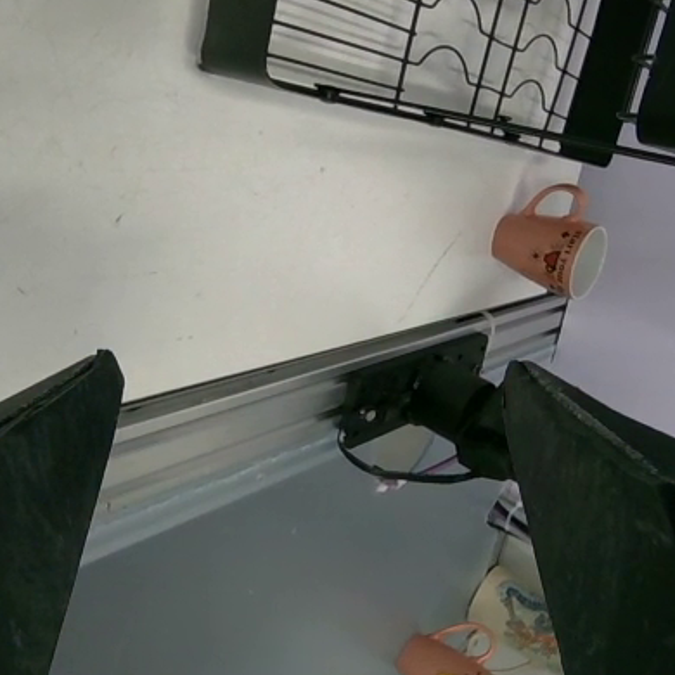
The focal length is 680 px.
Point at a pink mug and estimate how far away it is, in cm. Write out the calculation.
Pixel: (551, 237)
Endpoints: (531, 279), (582, 188)
Size in pixels = √((582 − 531)² + (279 − 188)²) = 104 px
Physical size ≈ 9.1 cm
Distance = focal length × physical size / size in pixels = 680 × 9.1 / 104 = 59.5 cm
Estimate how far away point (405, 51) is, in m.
0.432
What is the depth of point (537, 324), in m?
0.783
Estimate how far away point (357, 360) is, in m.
0.542
